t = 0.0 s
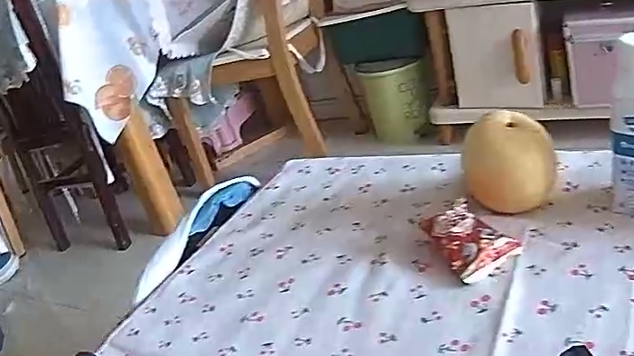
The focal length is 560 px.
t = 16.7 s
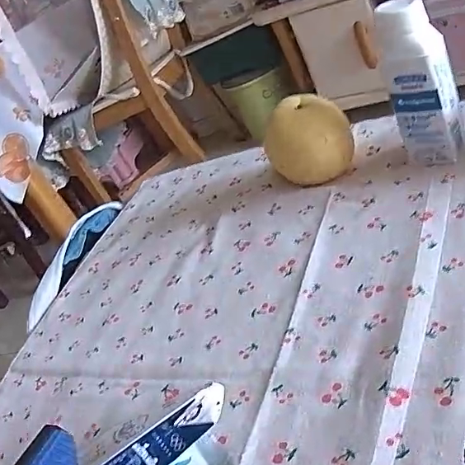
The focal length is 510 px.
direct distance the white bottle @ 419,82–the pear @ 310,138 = 4.1 in
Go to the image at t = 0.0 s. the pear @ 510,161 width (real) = 3.0 in
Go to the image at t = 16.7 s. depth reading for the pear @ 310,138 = 16.3 in
